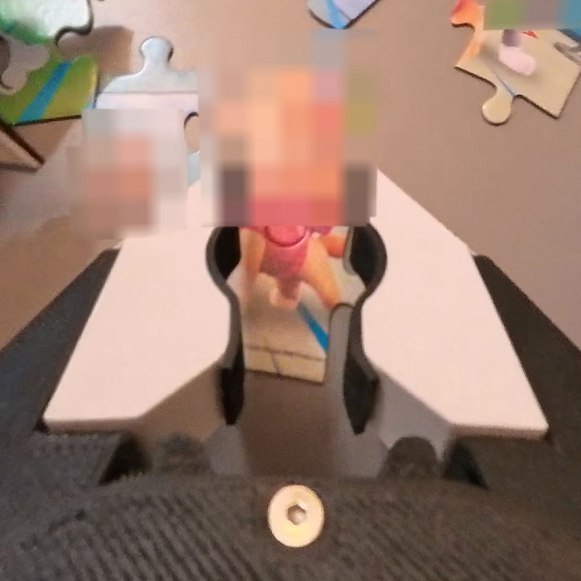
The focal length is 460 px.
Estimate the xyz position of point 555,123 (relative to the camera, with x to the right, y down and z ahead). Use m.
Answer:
(0.104, -0.067, 0.168)

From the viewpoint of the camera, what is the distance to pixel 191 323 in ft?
0.26

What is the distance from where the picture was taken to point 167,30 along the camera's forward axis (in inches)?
6.65

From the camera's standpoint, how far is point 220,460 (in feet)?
0.51

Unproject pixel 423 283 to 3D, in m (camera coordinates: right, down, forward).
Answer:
(0.025, -0.003, 0.087)

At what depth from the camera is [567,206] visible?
165 mm

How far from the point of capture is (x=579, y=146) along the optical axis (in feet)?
0.55

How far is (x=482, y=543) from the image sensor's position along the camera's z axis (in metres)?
0.05

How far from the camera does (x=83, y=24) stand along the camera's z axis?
6.61 inches

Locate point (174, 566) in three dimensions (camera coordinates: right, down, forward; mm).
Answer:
(-12, 26, 53)

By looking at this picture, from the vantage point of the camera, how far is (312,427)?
0.515 ft

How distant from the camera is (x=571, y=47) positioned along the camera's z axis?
17.0 cm
